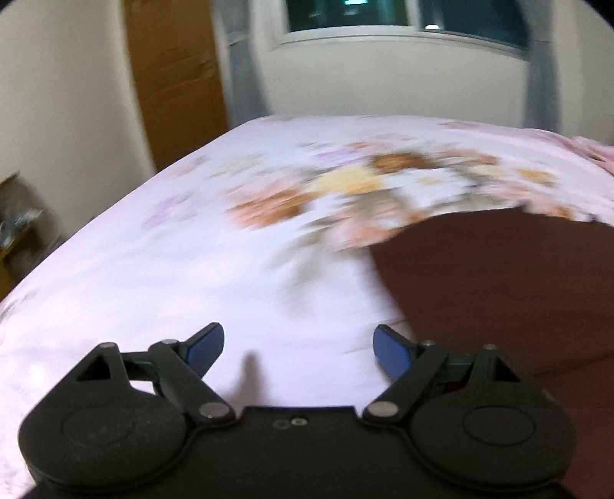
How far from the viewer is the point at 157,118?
72.19 inches

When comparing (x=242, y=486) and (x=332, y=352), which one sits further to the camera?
(x=332, y=352)

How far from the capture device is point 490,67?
1118 mm

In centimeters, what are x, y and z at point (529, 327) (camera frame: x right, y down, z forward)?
(16.6, 4.8, 15.2)

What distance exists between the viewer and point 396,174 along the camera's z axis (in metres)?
0.401

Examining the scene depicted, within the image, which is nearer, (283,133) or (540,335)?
(540,335)

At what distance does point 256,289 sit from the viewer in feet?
0.781

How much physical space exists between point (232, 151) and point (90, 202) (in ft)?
5.532

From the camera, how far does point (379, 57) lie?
4.296ft

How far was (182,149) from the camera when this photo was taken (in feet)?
6.410

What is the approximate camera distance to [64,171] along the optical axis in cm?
134.7

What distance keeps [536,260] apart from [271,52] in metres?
1.823

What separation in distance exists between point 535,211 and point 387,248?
0.772 ft

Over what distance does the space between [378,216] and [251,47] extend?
168.7 cm

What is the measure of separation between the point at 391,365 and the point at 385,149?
500 mm

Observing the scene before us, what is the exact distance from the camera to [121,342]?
0.199m

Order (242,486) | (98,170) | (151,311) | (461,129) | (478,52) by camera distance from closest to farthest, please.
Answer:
(242,486) → (151,311) → (461,129) → (478,52) → (98,170)

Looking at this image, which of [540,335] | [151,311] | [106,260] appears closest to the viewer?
[540,335]

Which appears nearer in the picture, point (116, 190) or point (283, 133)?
point (283, 133)

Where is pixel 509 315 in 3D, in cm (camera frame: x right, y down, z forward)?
(15.4, 4.0, 16.6)

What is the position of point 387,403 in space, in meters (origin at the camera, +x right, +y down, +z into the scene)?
(0.021, 0.035, 0.062)

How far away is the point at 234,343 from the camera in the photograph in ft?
0.640

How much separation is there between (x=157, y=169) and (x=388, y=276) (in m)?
2.427
